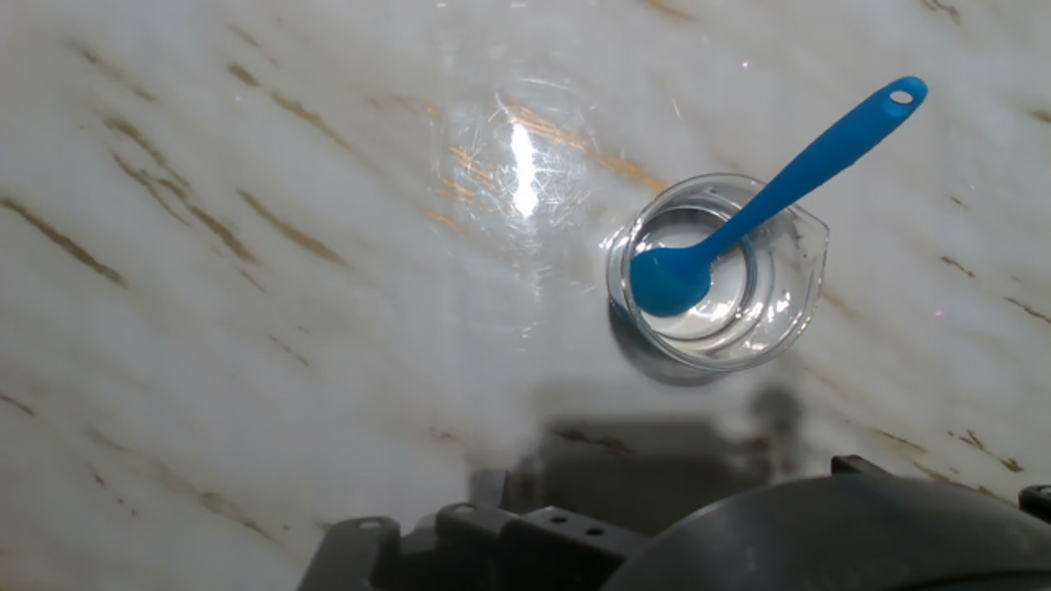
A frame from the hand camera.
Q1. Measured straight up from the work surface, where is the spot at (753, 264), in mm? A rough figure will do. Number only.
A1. 32

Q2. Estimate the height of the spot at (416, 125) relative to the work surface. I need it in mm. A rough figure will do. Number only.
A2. 0

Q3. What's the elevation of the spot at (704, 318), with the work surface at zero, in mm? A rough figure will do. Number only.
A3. 22

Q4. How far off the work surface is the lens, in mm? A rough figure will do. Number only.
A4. 423

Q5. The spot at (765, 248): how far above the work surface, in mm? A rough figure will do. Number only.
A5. 41

